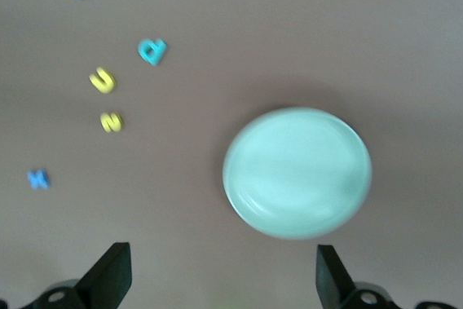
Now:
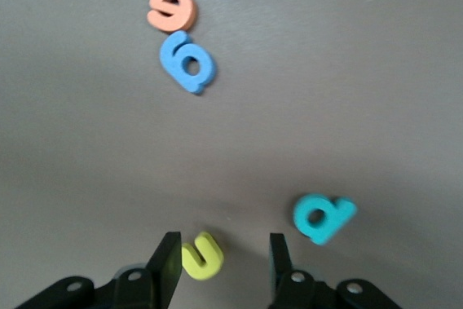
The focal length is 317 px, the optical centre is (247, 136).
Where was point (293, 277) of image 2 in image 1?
on the gripper
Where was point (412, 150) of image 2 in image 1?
[186, 12]
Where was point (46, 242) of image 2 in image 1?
[23, 88]
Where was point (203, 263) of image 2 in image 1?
[103, 82]
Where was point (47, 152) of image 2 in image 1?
[9, 40]
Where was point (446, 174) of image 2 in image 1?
[202, 22]
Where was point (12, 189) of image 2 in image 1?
out of view
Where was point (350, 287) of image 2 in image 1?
on the gripper
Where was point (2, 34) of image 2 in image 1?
out of view
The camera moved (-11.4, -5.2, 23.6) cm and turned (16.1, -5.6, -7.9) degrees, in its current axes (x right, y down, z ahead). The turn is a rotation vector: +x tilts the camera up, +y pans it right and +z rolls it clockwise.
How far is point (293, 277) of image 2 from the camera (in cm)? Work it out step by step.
In image 1: it moves with the camera, so can't triangulate
Estimated depth ≈ 11.5 cm
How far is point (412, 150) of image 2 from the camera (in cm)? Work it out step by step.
In image 1: (186, 12)
Lens distortion: small
Without the rotation = (186, 12) rotated by (-16.1, 5.6, 7.9) degrees = (231, 103)
Disparity in x = 231 − 412 = -181 px
Pixels from centre = 231 − 247 = -16 px
Depth = (focal length × move right − pixels from centre × move ahead) / disparity = (317 × (-11.4) − (-16) × 23.6) / (-181) = (-3613.8 − (-377.6)) / (-181) = -3236.2 / (-181) = 17.9 cm
